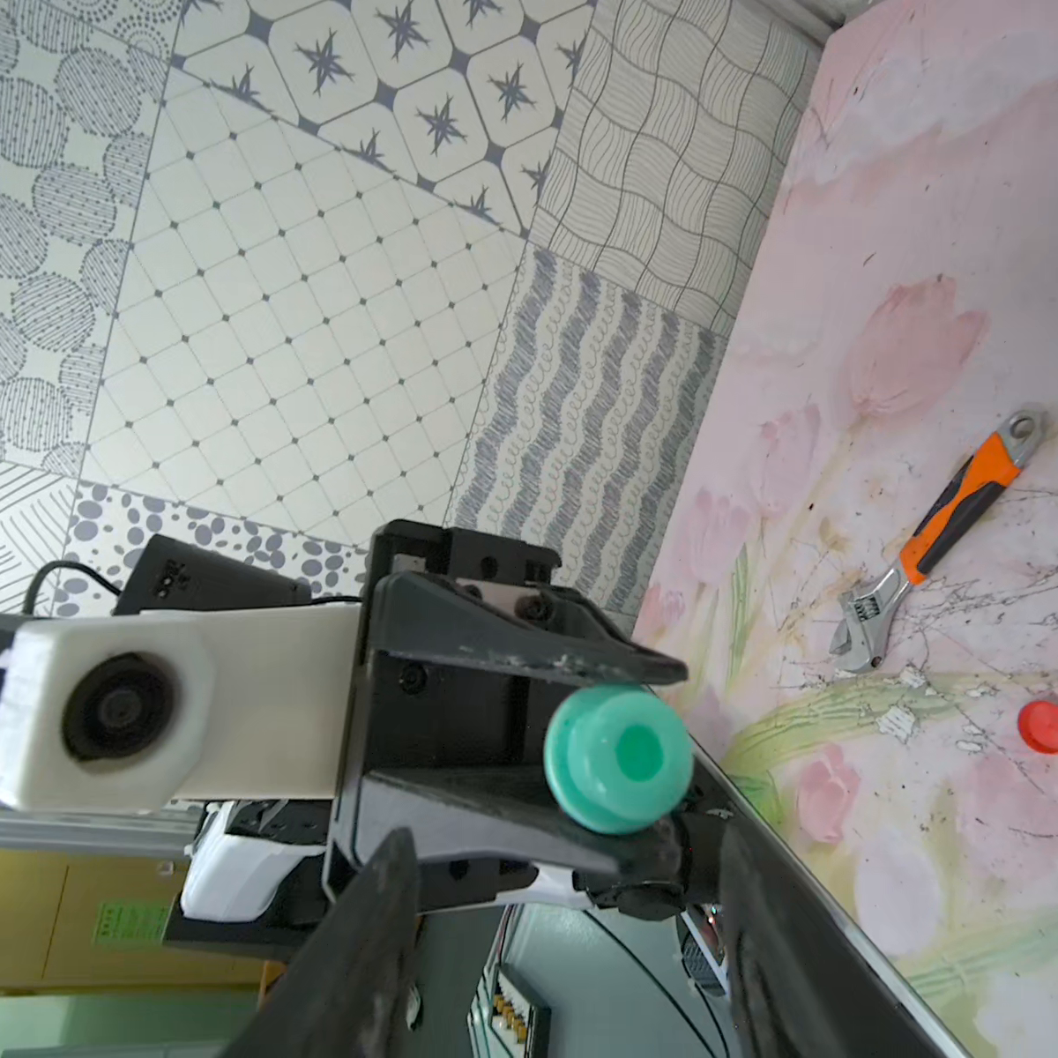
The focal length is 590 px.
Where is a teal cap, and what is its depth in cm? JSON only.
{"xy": [619, 743], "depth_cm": 9.5}
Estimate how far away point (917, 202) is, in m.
0.490
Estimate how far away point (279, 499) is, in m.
0.610
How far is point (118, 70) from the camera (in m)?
0.495
